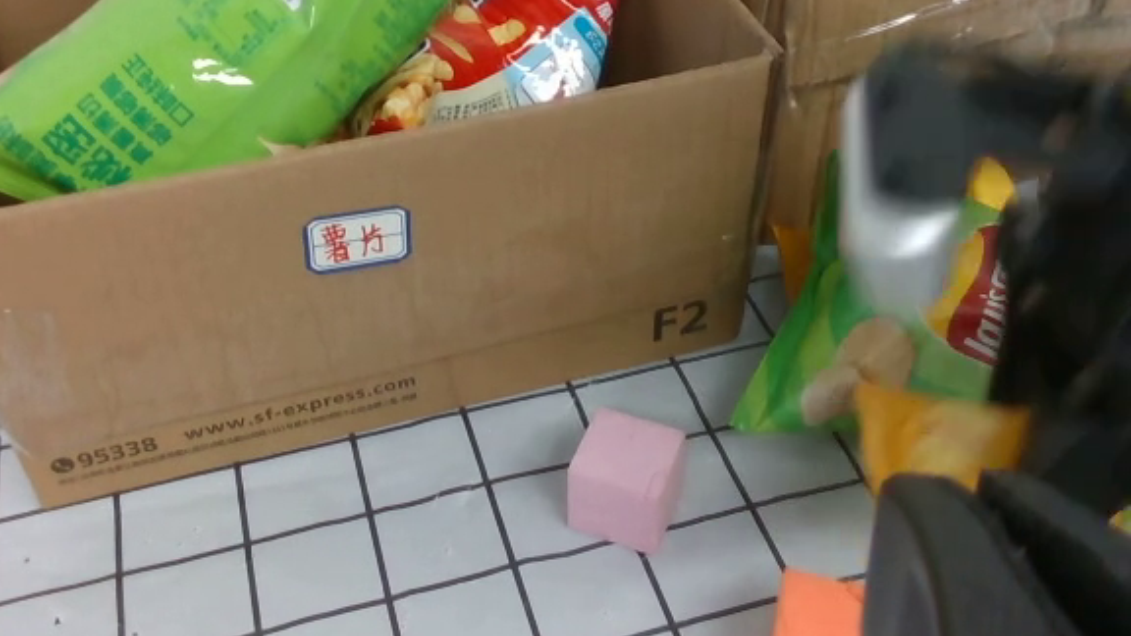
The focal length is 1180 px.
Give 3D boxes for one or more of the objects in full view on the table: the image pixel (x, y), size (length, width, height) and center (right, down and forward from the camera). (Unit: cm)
1. pink cube: [625, 476]; [3.9, 3.6, 3.5]; [2.4, 6.4, 45.8] cm

